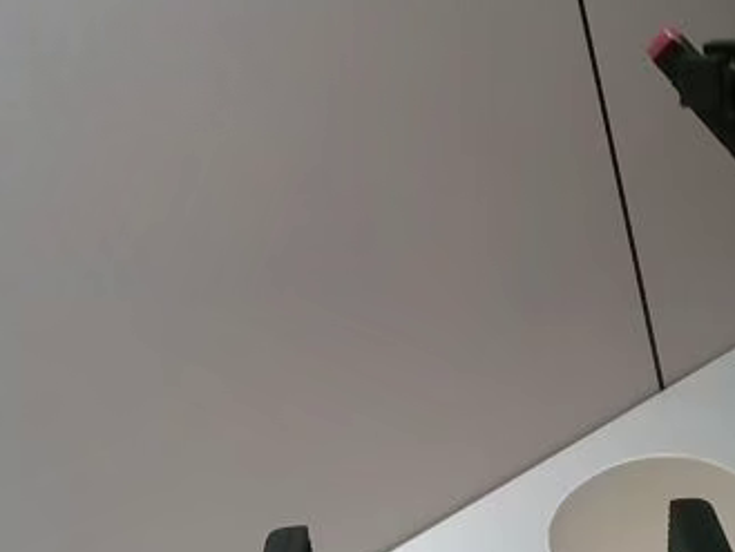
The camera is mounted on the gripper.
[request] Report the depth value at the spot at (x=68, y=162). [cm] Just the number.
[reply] 43.9
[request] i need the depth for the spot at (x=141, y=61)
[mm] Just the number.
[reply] 440
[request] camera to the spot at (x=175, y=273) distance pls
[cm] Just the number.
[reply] 47.2
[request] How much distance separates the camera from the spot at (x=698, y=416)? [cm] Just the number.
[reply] 57.9
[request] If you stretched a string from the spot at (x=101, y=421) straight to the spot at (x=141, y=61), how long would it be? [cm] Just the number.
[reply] 18.6
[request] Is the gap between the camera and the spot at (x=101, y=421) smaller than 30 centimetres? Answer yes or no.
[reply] No.
